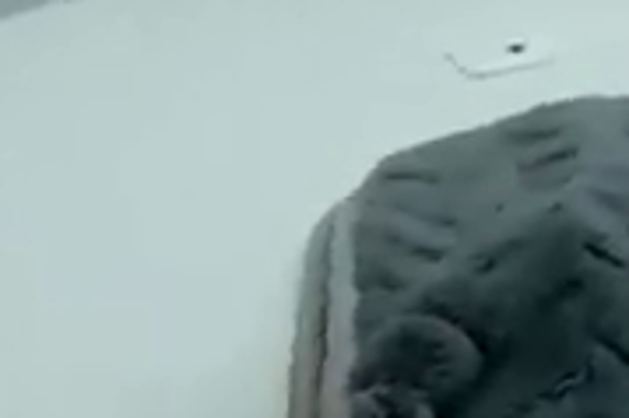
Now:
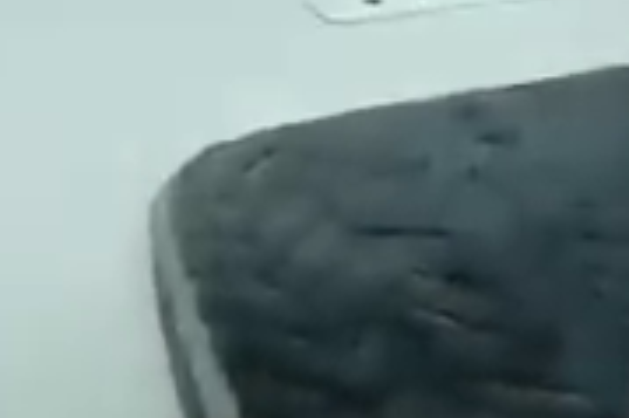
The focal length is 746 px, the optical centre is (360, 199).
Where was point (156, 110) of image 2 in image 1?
[287, 174]
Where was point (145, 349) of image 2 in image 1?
out of view
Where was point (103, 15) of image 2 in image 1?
[243, 78]
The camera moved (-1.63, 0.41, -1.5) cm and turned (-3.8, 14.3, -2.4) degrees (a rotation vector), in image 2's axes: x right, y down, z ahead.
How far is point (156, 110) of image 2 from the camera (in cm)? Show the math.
Match in image 1: (287, 174)
Lens distortion: too large to triangulate
Depth: about 28.3 cm
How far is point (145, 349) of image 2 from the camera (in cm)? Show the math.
Match in image 1: out of view, so can't triangulate
Depth: about 17.5 cm
